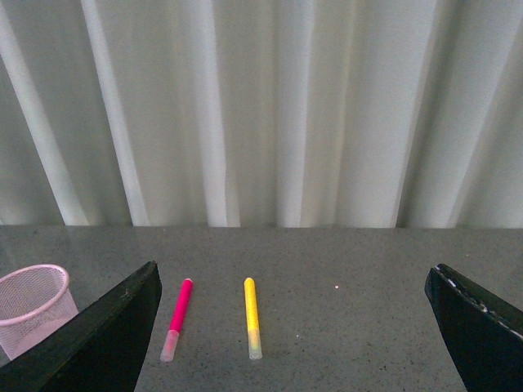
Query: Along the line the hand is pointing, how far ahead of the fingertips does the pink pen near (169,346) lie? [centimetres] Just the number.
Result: 18.3
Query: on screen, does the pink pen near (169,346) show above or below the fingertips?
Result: below
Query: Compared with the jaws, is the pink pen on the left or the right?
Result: left
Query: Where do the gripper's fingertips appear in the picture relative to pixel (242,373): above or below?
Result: above
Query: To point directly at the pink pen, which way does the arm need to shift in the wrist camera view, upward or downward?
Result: down
